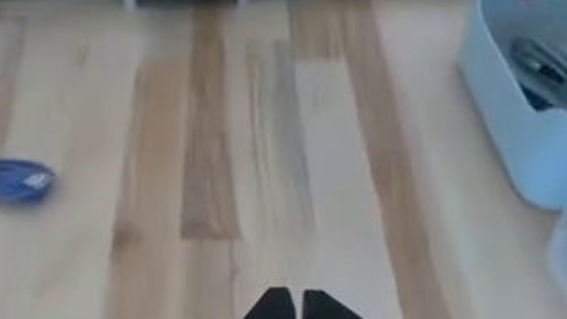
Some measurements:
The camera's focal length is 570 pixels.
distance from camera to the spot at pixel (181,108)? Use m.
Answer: About 0.455 m.
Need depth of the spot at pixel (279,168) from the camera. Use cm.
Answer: About 41.4 cm.
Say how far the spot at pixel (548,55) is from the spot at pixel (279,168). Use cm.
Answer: About 23.6 cm.
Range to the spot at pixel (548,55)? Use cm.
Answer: About 48.0 cm.
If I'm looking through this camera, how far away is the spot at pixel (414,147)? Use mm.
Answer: About 435 mm.
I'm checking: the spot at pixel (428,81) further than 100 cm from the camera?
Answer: Nope.
